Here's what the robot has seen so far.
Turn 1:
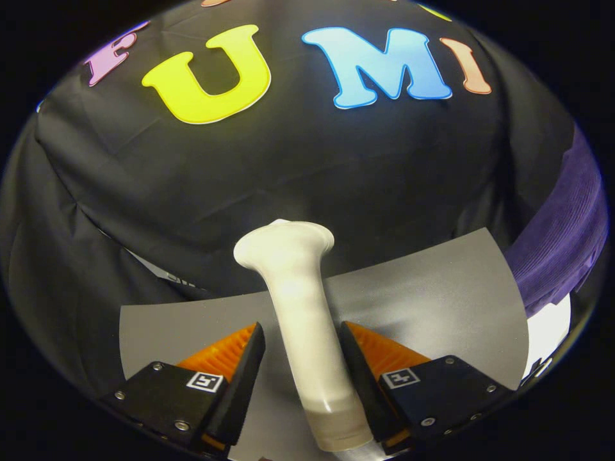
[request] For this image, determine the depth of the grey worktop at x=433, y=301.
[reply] 0.154 m from the camera.
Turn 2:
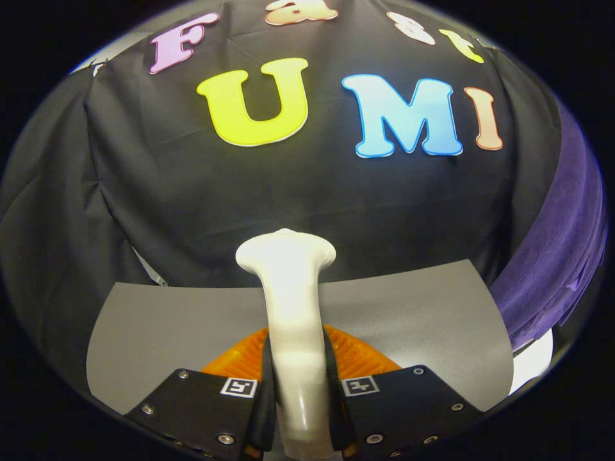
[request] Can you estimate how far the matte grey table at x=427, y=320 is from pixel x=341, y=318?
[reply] I get 0.087 m.
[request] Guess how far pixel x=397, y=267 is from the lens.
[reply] Roughly 0.773 m from the viewpoint.
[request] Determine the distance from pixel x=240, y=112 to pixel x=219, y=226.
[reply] Approximately 0.411 m.
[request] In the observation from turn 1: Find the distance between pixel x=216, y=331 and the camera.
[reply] It's about 0.183 m away.
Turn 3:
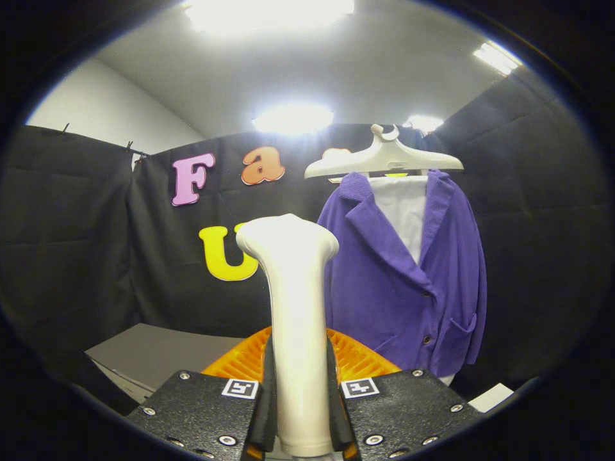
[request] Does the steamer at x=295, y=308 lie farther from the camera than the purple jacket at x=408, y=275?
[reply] no
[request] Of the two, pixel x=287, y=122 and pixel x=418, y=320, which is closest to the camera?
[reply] Pixel x=418, y=320 is closer to the camera.
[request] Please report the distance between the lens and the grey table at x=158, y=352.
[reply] 0.335 m, roughly.
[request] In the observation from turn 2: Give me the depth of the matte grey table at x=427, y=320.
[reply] 0.159 m from the camera.
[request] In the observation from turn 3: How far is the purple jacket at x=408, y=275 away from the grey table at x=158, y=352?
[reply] Around 0.611 m, point to point.
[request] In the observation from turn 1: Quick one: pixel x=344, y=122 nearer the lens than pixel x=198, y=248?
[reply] yes
